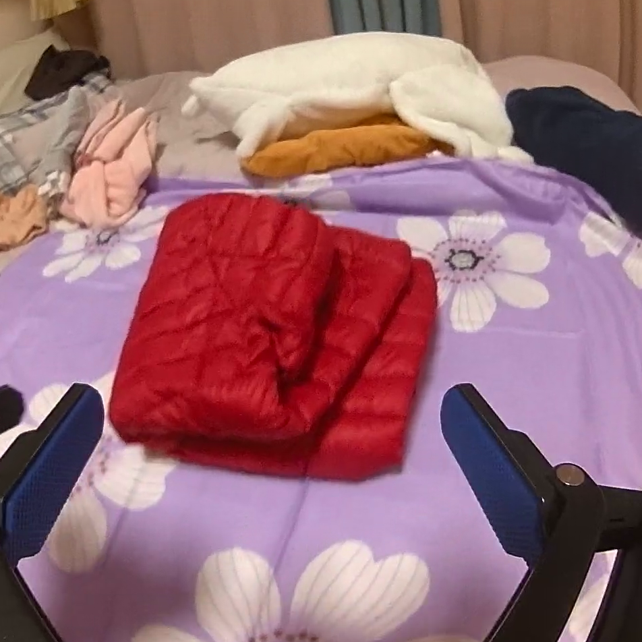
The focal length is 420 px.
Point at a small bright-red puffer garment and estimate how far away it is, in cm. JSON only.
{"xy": [278, 334], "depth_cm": 29.7}
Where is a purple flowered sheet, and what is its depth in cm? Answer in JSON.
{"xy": [155, 568], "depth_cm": 26.1}
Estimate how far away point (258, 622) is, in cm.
21.8
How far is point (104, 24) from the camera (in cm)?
141.7
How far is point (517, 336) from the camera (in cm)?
38.8
